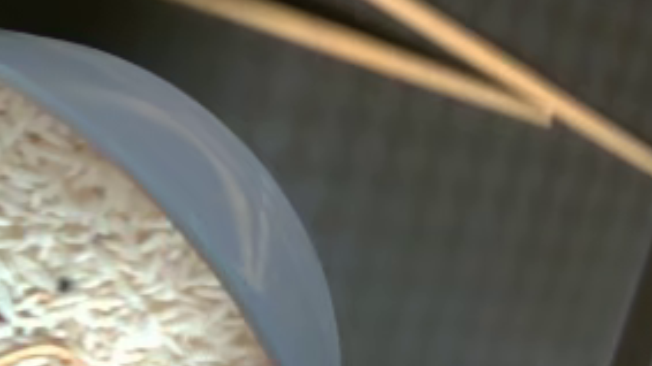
What's the distance from my viewpoint to pixel <298, 90>? No need to be exact.
9 inches
How far off is pixel <487, 355> from whoever took this picture? No need to be exact.
12 inches
need distance pixel <616, 346> to pixel <487, 355>
No need to be exact.
3 inches
I want to know how far pixel <533, 26> is from the camera. No need to be exact.
11 inches
Pixel <524, 47> is how far from the camera? No need to be exact.
11 inches
How far back from the lens is pixel <487, 70>? No need to be exact.
10 inches
How far from the camera would you say pixel <572, 28> is? No need to be exact.
11 inches
